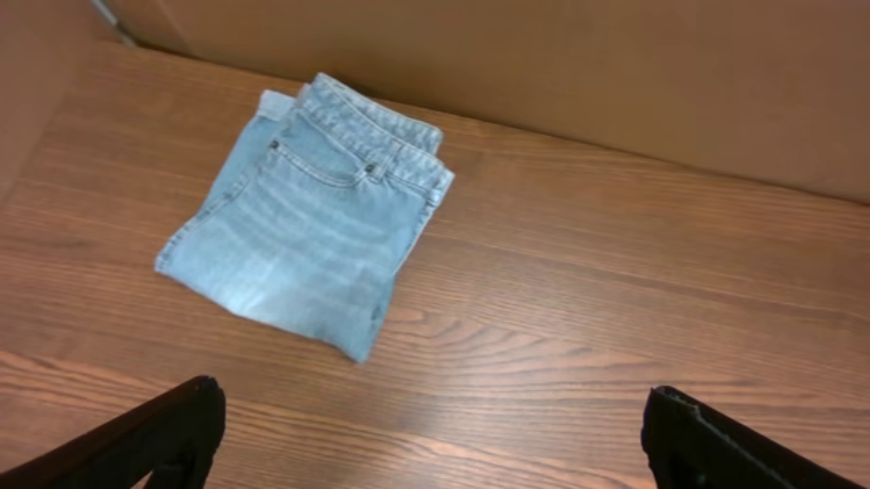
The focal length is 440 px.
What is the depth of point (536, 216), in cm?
52.6
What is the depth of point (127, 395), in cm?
42.7
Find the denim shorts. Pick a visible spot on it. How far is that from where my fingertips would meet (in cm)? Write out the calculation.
Where the fingertips would meet: at (432, 401), depth ≈ 9.5 cm
Denim shorts: at (291, 246), depth ≈ 45.8 cm
Forward = object depth - fingertip depth = 45.8 - 9.5 = 36.3 cm
Right of the fingertips ≈ -14.9 cm
Down from the fingertips ≈ -3.3 cm
Straight-line distance = sqrt(forward^2 + right^2 + down^2) = sqrt(36.3^2 + (-14.9)^2 + (-3.3)^2) = 39.4 cm
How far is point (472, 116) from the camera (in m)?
0.561
